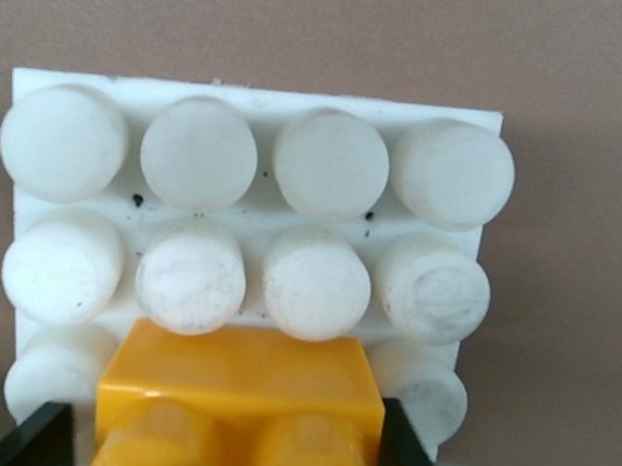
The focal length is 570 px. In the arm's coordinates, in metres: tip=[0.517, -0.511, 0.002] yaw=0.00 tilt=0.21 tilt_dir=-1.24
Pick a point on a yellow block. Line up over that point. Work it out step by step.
Yellow block: pixel (238, 437)
Spot straight below the gripper: (220, 414)
Error right in the image ≈ 0.004 m
Error up in the image ≈ 0.020 m (as if seen from straight overhead; perspective puts the point's pixel below the landing spot)
Image right, in the arm's axes = (cos(yaw), sin(yaw)) = (cos(0.00), sin(0.00)) = (1.000, 0.000)
Image up, in the arm's axes = (-sin(yaw), cos(yaw)) = (0.000, 1.000)
Move = error right · image right + error up · image up = 0.004 · (1.000, 0.000) + 0.020 · (0.000, 1.000) = (0.004, 0.020) m
Target = tip + move = (0.517, -0.511) + (0.004, 0.020) = (0.521, -0.491) m
Distance to move = √(0.004² + 0.020²) = 0.02040 m
Already lined up (within 0.02 m)? 0.02040 ≥ 0.02, so no
